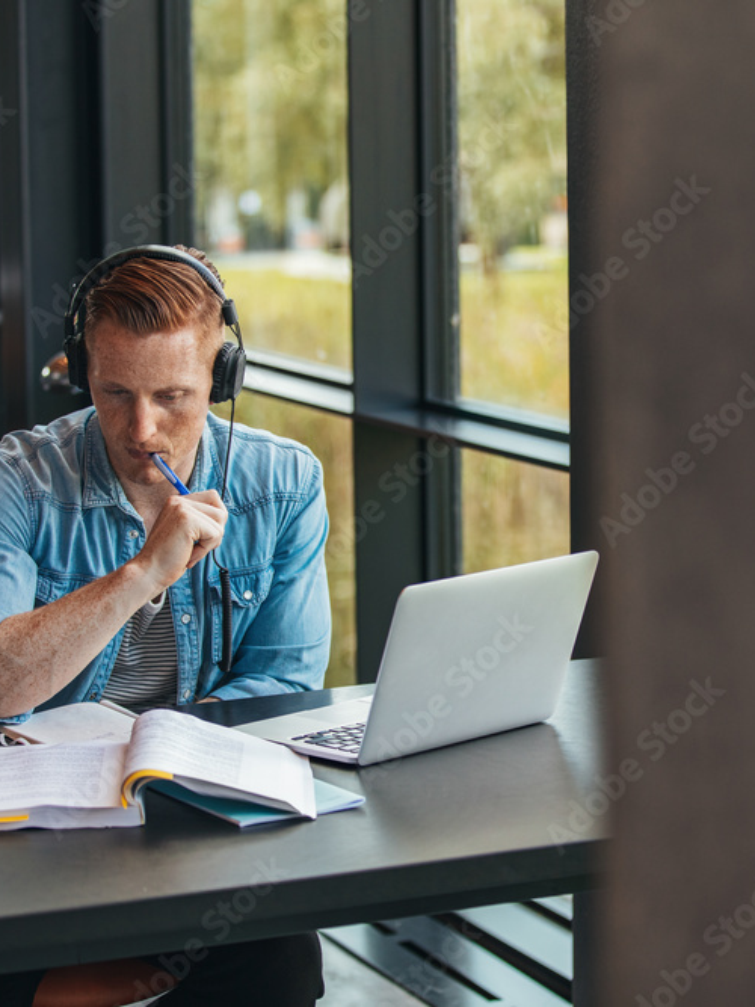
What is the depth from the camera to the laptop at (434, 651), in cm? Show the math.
Opposite edges: (238, 726), (574, 644)
Real size across the view ≈ 36.0 cm
Size in pixels = √((574 − 238)² + (726 − 644)²) = 346 px
Focal length ≈ 1570 px
Distance from the camera = focal length × real size ÷ size in pixels = 1570 × 36.0 ÷ 346 = 163.4 cm
